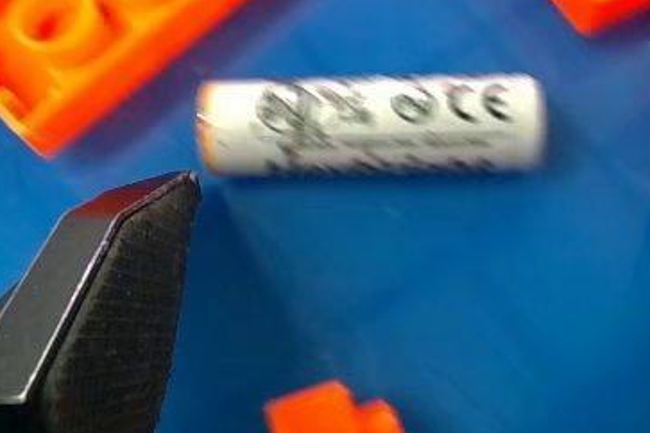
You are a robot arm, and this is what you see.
Give me the longest visible dimension of the battery seen at <473, 124>. I need it in m. Just the number. -> 0.049
Let's figure out how wide the battery seen at <473, 124> is. I need it in m. Just the number. -> 0.014
I want to know how far the battery seen at <473, 124> is from the camera. I need it in m. Just the number. -> 0.099
